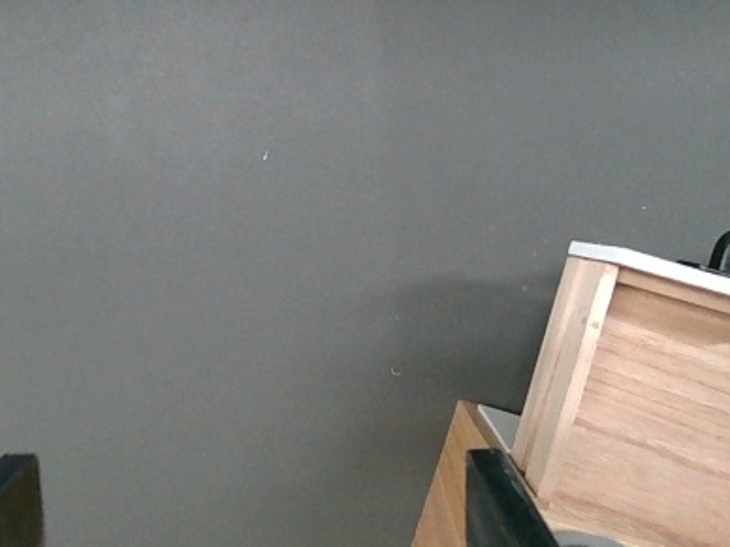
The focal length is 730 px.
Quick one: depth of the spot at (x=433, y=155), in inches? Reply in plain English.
The depth of the spot at (x=433, y=155) is 23.1 inches.
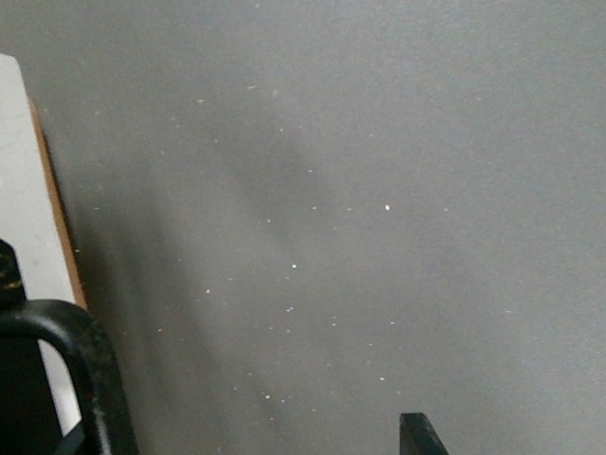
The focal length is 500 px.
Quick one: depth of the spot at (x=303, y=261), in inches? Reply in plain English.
The depth of the spot at (x=303, y=261) is 10.7 inches.
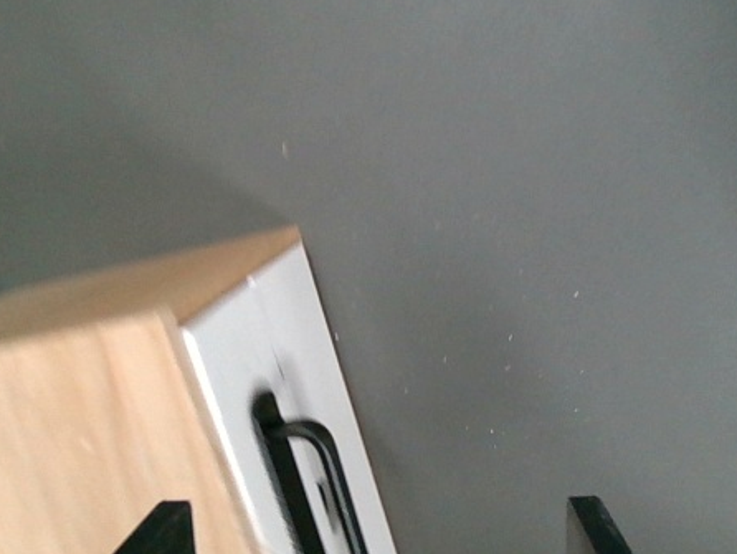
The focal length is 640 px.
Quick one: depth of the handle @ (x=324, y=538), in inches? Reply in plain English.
The depth of the handle @ (x=324, y=538) is 15.1 inches.
